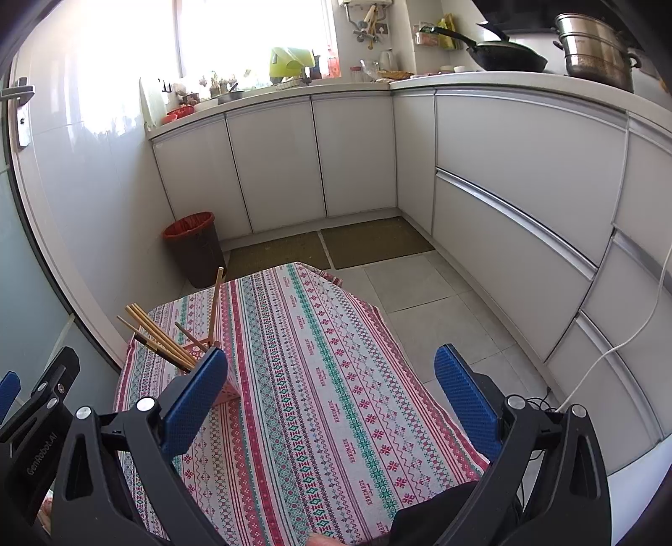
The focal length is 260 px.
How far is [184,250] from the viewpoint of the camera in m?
1.009

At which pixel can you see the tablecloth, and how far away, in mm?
(319, 378), 427 mm

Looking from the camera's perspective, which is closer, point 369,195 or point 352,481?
point 352,481

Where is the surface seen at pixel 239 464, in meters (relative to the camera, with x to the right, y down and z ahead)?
(-0.142, 0.287, 0.303)

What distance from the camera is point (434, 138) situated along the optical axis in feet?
2.771

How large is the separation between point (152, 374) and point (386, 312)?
75.1 centimetres

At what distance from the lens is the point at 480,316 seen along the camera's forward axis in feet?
2.662

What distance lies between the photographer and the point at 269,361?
46.7 centimetres

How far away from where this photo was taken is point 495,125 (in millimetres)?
518

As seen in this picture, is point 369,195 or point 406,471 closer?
point 406,471

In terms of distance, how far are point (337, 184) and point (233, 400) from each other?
113.2 centimetres

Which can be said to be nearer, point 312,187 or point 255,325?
point 255,325

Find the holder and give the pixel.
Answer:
[230, 389]

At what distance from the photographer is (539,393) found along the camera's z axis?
52.5 cm

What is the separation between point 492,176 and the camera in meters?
0.612

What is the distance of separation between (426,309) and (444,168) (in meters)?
0.536

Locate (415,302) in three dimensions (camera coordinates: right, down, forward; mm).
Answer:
(307, 91, 917)

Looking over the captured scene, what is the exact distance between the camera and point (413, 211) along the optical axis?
4.034 feet

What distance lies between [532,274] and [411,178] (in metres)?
0.770
